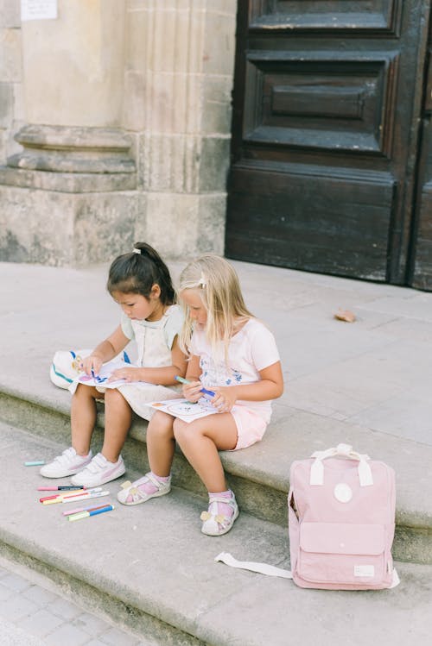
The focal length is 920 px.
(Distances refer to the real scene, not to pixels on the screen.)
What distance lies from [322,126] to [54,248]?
195 cm

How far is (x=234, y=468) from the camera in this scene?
10.1ft

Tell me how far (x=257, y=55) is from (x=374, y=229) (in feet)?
4.72

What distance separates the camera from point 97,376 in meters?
3.45

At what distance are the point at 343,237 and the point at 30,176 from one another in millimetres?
2148

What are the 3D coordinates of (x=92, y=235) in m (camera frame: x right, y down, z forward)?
(-0.84, -0.59, 6.18)

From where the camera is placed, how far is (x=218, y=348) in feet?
10.3

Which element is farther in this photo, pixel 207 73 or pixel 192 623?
pixel 207 73

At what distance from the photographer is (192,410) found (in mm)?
3084

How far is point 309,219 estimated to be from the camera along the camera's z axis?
6.10 m

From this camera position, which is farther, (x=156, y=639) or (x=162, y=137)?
(x=162, y=137)

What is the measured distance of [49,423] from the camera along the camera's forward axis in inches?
148

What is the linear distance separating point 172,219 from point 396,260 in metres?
1.60

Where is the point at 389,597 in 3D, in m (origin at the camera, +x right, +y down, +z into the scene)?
(0.49, 0.78, 2.60)

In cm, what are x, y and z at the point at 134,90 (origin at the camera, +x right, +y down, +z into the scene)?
(-55, -158, 623)

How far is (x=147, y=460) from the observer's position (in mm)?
3439

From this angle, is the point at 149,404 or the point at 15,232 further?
the point at 15,232

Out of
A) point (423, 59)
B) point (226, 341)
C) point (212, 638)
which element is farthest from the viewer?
point (423, 59)

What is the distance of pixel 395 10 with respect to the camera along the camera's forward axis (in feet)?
18.0

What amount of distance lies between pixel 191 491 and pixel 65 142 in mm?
3460

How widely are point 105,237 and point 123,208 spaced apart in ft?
0.80

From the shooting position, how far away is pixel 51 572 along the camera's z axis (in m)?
2.86

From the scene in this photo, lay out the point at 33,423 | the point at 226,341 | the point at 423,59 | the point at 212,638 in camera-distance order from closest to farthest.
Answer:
the point at 212,638
the point at 226,341
the point at 33,423
the point at 423,59
